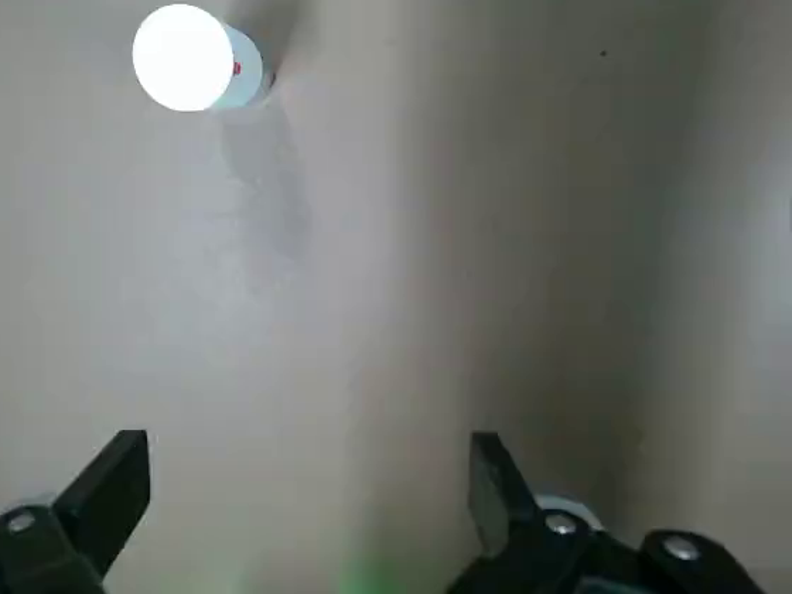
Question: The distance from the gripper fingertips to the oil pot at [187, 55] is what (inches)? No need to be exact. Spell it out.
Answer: ten inches

